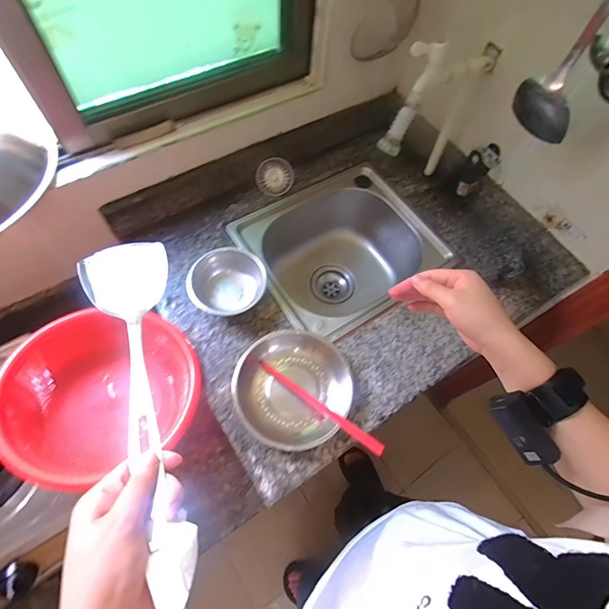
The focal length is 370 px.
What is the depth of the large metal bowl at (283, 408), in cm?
59.9
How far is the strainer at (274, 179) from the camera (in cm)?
79.4
